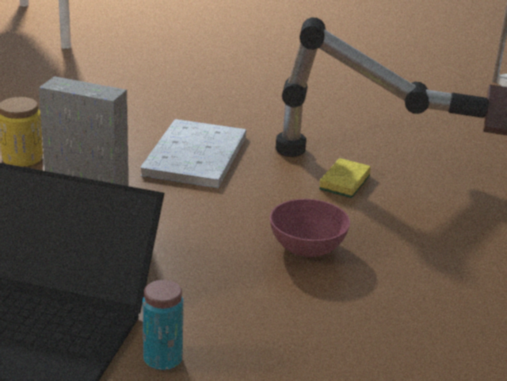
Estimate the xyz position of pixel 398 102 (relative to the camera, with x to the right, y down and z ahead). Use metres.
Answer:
(0.365, -0.220, 2.366)

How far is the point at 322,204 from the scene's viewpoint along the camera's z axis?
179.3 cm

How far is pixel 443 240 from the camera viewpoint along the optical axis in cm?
180.9

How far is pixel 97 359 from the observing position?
143.9cm

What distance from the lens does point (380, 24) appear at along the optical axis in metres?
2.875

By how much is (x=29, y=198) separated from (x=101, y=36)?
1.160 metres

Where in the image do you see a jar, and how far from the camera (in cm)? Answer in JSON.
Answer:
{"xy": [162, 325], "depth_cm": 139.3}

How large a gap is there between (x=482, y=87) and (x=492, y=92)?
19.05 inches

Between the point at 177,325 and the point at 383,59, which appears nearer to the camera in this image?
the point at 177,325

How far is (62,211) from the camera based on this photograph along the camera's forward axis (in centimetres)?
159.0

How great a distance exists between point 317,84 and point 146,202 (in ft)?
3.241

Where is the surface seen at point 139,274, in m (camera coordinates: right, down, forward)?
(-0.187, 0.137, 1.551)

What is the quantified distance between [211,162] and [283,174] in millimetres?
154

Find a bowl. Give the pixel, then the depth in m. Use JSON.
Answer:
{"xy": [309, 226], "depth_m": 1.800}

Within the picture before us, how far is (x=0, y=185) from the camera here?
1.617 m

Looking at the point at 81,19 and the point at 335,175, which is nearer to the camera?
the point at 335,175

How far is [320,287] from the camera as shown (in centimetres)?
165.2

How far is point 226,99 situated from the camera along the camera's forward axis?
7.651ft

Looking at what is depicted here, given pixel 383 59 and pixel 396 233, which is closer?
pixel 396 233
